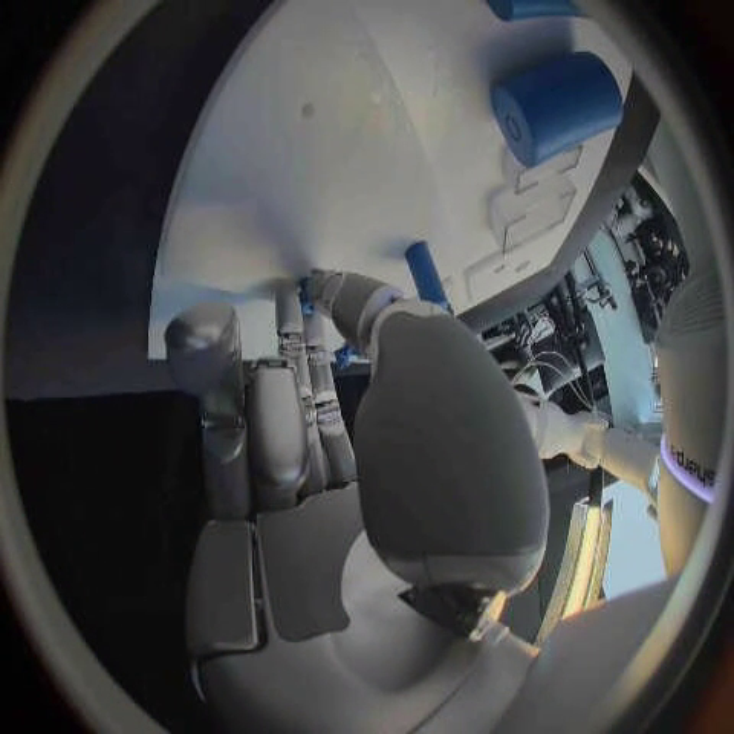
| the single peg located at column 425, row 271 depth from viewpoint | 0.116m |
| range to point column 471, row 257 | 0.174m |
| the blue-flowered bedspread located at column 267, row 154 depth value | Not found |
